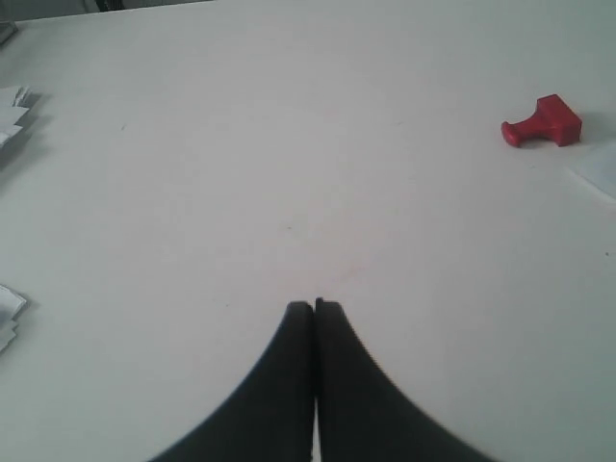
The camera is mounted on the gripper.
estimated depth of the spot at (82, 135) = 19.1 inches
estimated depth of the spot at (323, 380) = 3.3 inches
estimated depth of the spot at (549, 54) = 19.3 inches
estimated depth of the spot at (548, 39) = 20.1 inches
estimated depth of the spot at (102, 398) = 11.2 inches
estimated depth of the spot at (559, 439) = 9.4 inches
